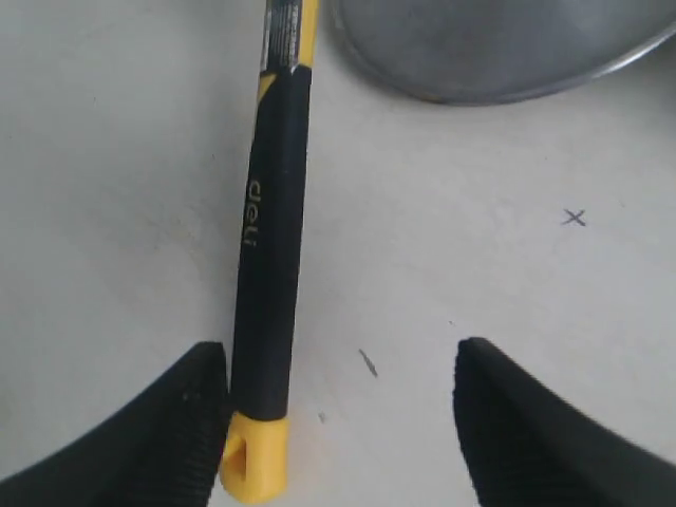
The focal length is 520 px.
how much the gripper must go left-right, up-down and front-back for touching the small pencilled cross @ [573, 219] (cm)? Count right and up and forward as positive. [+9.5, +0.5, +9.9]
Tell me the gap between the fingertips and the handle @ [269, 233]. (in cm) 10.2
